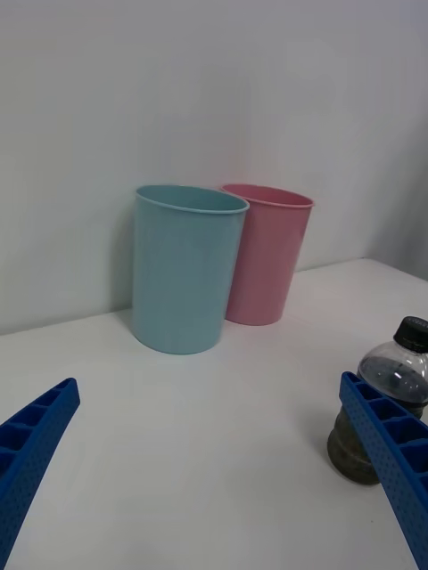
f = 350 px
Is the separation between the spot at (337, 69) and the camera under 900 millimetres? (Y/N) -> Y
What's the range from the camera to the spot at (134, 324)? (in millimeters) Leave out the unit. -> 501
Find the depth of the spot at (132, 251). (in millimeters) Leave out the unit. -> 529
Camera-to-spot at (380, 494) range? (in millimeters) Leave out the unit. -> 348
Say how far the spot at (381, 239) is from the spot at (134, 324). (in millimeters) Leave out the unit. -> 872
Work out how much farther the spot at (345, 316) lies from the camera than the spot at (272, 18) does. (in millimeters) Leave out the unit. -> 138
Work out how far the spot at (381, 239) is from the camera's viewpoint. (in millimeters) Leave out the unit. -> 1070
